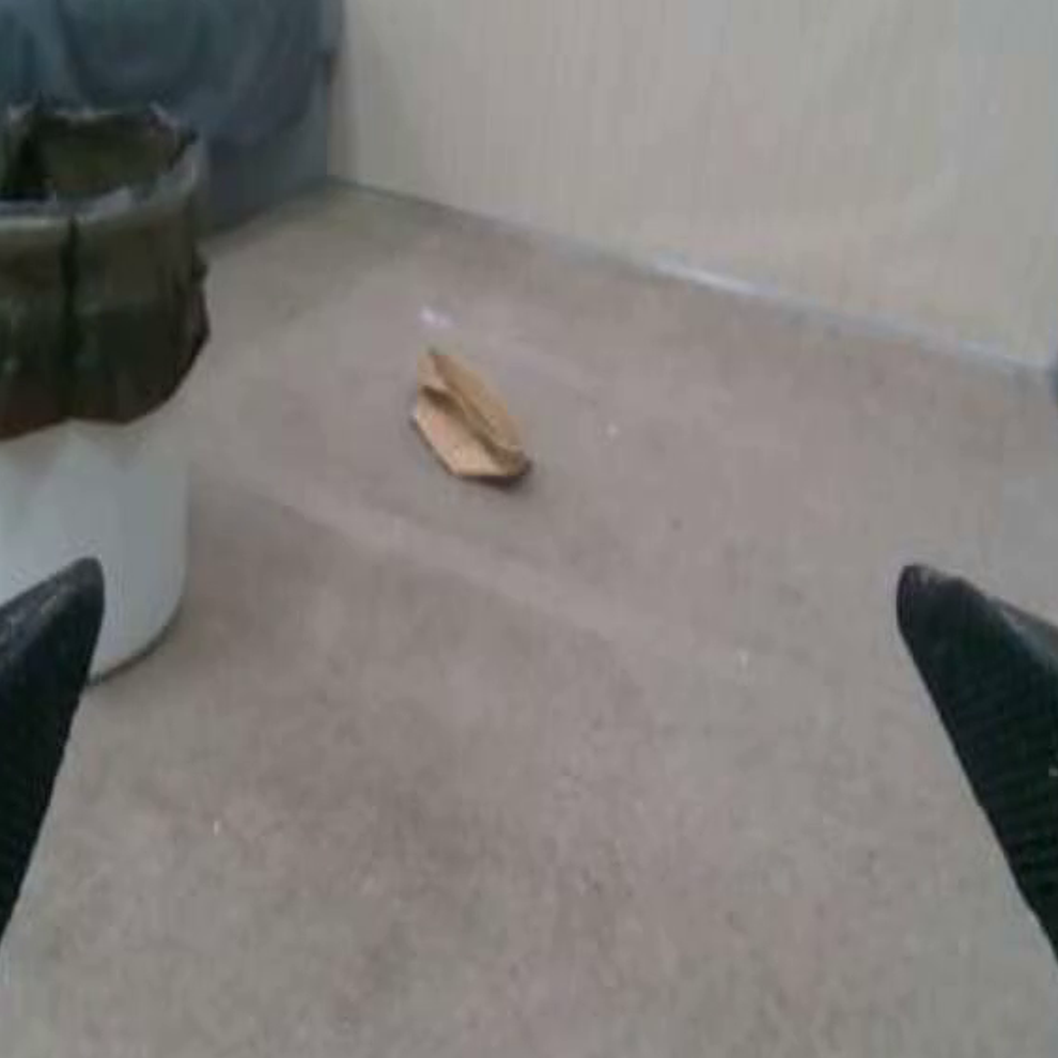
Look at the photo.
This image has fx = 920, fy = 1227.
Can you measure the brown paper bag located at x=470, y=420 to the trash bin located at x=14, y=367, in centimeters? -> 54 cm.
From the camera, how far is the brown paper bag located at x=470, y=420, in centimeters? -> 99 cm.
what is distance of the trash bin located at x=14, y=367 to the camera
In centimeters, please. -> 54 cm.
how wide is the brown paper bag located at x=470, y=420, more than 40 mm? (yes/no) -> Yes.
